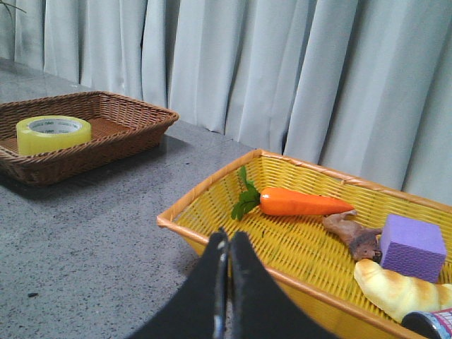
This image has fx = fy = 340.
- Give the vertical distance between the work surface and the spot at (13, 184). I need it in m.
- It's 0.000 metres up.
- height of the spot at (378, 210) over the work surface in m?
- Its height is 0.040 metres.
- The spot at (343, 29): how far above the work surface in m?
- It's 0.270 metres up.
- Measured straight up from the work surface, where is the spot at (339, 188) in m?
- Its height is 0.051 metres.
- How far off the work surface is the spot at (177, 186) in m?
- Its height is 0.000 metres.
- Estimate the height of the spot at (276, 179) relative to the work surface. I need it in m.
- It's 0.030 metres up.
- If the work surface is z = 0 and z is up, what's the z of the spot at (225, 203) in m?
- Its height is 0.031 metres.
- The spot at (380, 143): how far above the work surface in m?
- Its height is 0.089 metres.
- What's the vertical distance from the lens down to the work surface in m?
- The camera is at 0.276 metres.
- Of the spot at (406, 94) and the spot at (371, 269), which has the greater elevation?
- It's the spot at (406, 94).
